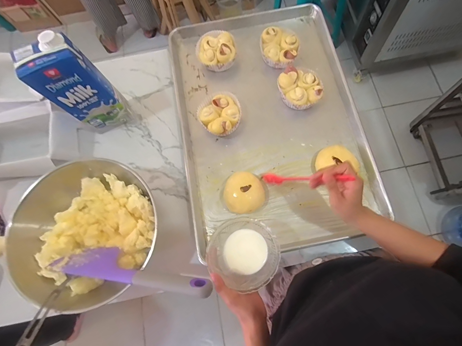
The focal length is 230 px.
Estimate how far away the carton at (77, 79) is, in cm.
47.5
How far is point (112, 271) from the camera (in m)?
0.385
